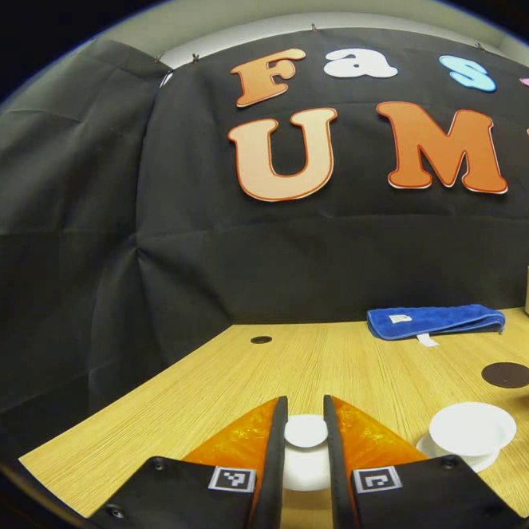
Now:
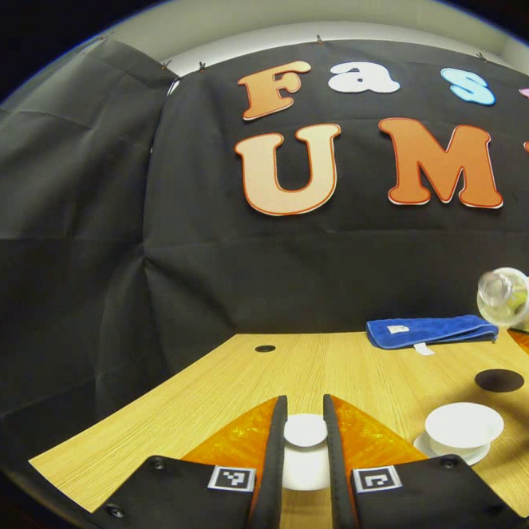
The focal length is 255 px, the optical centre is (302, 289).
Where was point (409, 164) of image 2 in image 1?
[409, 148]
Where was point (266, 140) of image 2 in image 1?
[260, 126]
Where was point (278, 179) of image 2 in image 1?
[273, 164]
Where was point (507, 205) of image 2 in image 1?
[511, 191]
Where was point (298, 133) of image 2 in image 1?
[293, 118]
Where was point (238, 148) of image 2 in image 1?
[231, 134]
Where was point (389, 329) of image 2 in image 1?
[391, 319]
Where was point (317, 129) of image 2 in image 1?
[313, 113]
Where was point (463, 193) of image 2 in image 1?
[466, 177]
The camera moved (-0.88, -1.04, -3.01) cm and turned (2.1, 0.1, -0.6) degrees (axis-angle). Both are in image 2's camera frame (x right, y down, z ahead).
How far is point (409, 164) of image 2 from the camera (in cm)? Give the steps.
Match in image 1: (409, 148)
Lens distortion: too large to triangulate
Estimated depth ≈ 59.1 cm
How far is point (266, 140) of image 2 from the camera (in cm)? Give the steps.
Match in image 1: (260, 126)
Lens distortion: too large to triangulate
Estimated depth ≈ 63.6 cm
